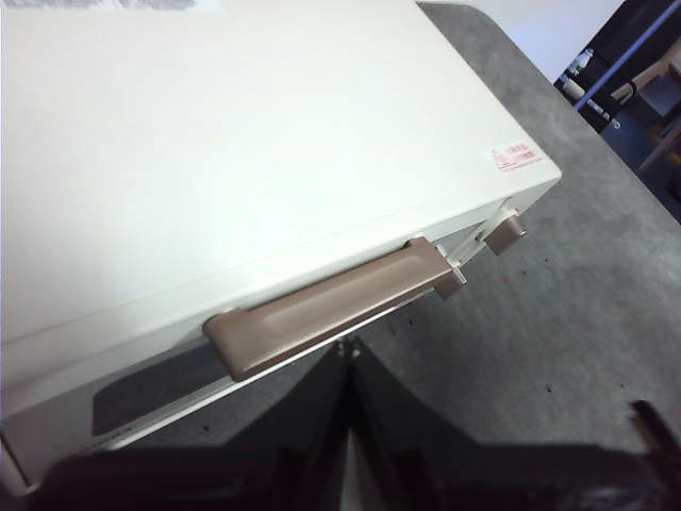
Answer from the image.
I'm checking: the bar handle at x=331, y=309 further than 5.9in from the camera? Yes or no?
yes
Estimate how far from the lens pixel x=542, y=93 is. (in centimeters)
Pixel x=542, y=93 sits about 90.1cm away.
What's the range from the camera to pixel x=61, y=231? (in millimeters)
I'd estimate 180mm.
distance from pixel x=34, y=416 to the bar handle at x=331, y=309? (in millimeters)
124mm
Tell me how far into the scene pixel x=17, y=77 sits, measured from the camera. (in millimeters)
The camera is 210mm from pixel x=17, y=77.
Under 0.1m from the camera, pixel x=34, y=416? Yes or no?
no
